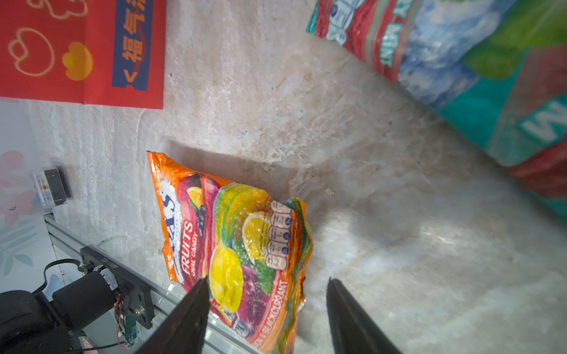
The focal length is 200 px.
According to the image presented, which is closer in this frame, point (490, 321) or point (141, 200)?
point (490, 321)

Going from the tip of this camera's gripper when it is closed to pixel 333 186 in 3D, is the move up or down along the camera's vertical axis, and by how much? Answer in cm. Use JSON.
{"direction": "up", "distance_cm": 4.5}

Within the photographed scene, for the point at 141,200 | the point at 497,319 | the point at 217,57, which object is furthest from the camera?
the point at 141,200

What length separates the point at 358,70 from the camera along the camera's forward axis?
10.2 centimetres

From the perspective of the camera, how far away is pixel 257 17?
12.1 centimetres

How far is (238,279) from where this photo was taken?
125 millimetres

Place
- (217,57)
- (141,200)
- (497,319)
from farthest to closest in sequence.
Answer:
(141,200) → (217,57) → (497,319)

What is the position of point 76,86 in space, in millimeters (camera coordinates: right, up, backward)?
(-119, 53, -124)

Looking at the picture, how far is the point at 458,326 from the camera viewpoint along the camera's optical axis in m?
0.106

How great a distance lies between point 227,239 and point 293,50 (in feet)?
0.369

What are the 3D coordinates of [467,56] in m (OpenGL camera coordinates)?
(0.067, 0.038, -0.067)

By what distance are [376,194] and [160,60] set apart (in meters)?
0.185

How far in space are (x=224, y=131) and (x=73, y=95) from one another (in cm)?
9.4

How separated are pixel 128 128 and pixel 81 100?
0.089 metres

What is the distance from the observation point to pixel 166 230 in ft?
0.586

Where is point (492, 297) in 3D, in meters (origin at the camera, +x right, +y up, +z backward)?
(0.108, -0.054, -0.096)

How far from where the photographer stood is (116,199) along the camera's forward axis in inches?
10.49

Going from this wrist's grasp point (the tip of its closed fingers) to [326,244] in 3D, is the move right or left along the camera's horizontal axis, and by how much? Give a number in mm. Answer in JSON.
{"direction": "right", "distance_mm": 39}

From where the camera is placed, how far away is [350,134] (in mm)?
110

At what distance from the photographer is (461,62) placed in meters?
0.069

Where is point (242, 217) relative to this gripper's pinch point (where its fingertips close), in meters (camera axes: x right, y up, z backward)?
(-0.014, 0.029, -0.021)

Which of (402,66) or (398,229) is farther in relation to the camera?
(398,229)

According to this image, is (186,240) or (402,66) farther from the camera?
(186,240)

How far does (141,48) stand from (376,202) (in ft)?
0.614

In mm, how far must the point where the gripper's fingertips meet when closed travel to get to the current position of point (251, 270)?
25

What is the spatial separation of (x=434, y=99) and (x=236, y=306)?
150 mm

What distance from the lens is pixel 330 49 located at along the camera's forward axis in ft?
0.348
